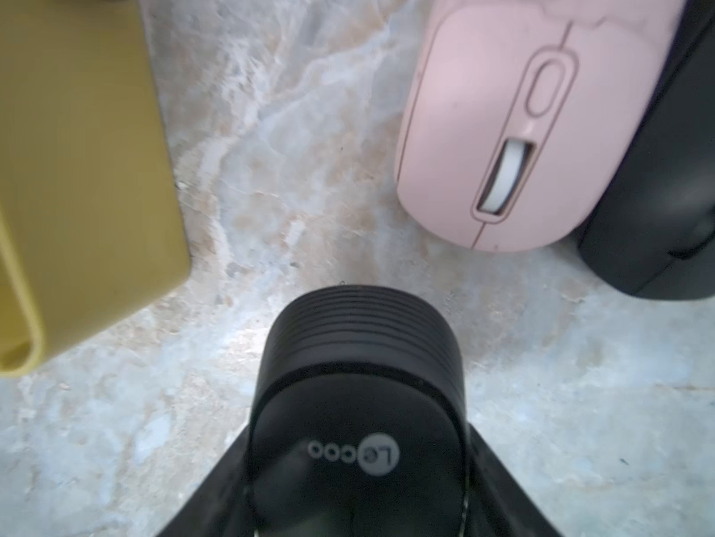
Based on this photo, what's the distance between the spot at (34, 255) and the spot at (59, 500)? Answer in cm. Reply in plain English.
Around 18.9 centimetres.
What's the range from the camera to the spot at (59, 500)? Answer in cm. Reply in plain English.
Roughly 18.2 centimetres from the viewpoint.
What is the depth value of the spot at (687, 134)? Answer in cm. Reply in plain English.
Roughly 7.5 centimetres.
